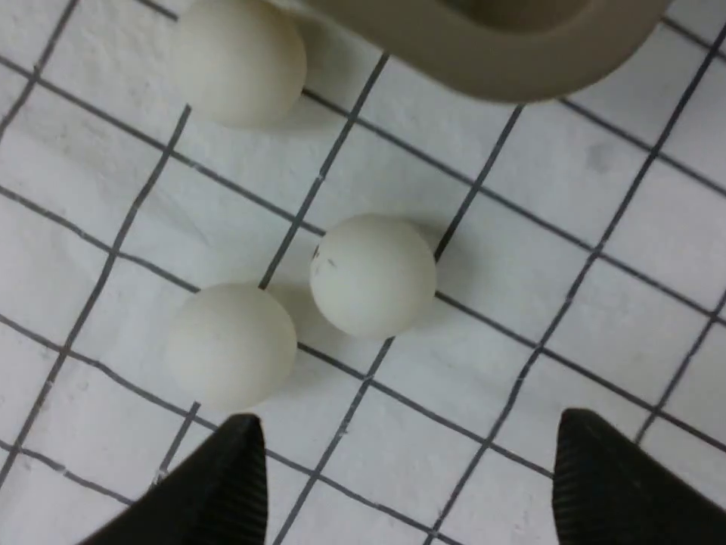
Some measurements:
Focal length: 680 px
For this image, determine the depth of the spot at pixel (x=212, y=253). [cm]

23.5 cm.

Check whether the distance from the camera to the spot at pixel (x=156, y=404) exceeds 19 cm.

Yes.

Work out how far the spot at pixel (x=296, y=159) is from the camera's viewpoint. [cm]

23.2 cm.

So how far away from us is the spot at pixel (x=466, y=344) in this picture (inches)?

9.4 in.

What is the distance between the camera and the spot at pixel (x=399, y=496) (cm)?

24.5 cm.

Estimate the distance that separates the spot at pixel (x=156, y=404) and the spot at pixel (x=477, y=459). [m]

0.114 m.

